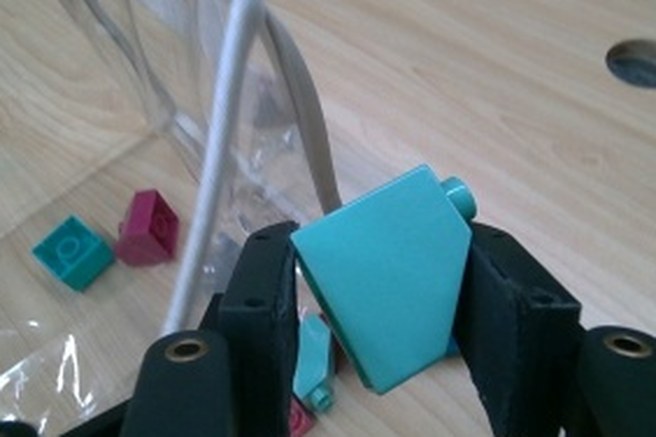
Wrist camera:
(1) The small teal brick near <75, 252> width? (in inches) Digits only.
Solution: 1.5
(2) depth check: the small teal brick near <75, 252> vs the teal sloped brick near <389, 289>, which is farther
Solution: small teal brick
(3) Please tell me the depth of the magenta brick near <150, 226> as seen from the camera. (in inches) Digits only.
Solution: 11.2
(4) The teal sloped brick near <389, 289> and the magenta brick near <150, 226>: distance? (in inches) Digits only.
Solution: 8.9
